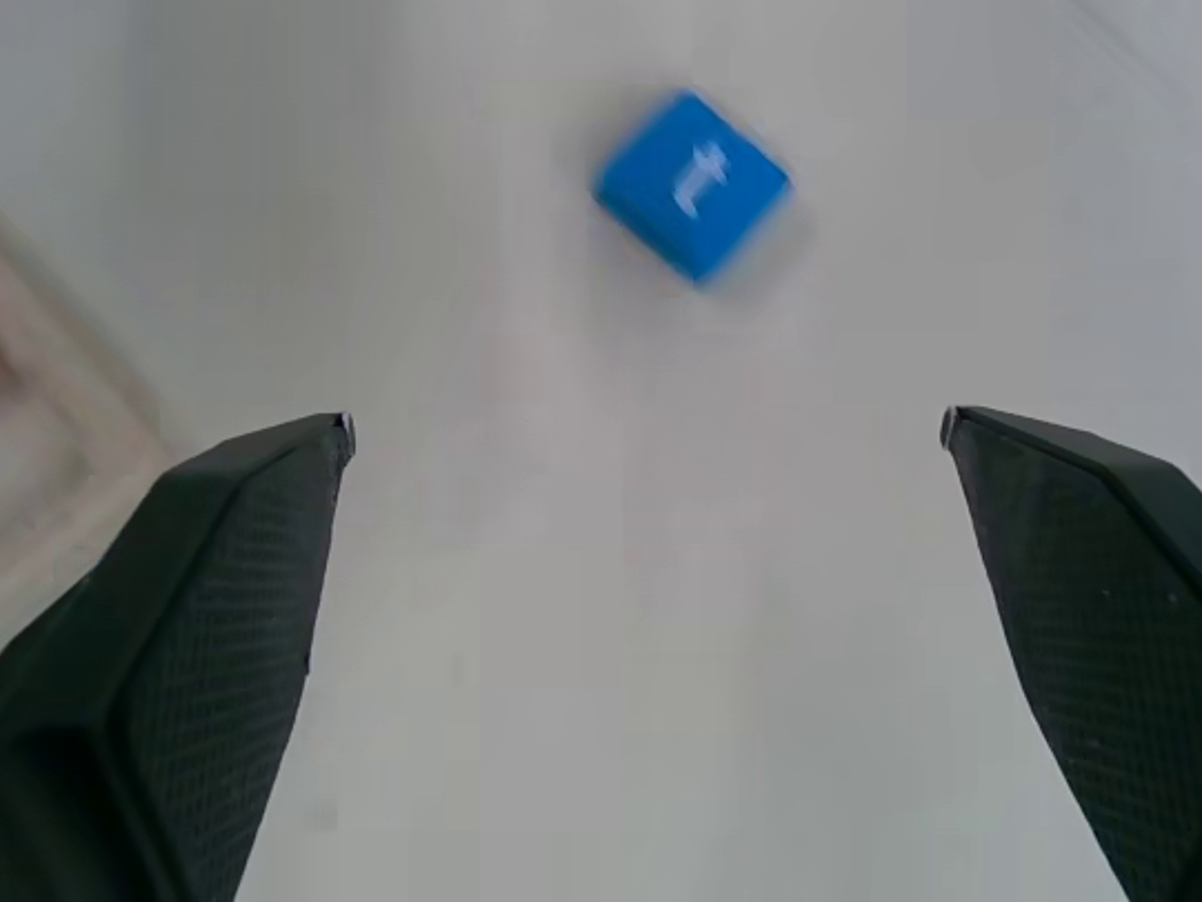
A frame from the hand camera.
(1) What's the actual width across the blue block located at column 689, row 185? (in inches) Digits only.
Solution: 1.2
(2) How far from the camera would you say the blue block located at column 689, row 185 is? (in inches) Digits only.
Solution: 7.1
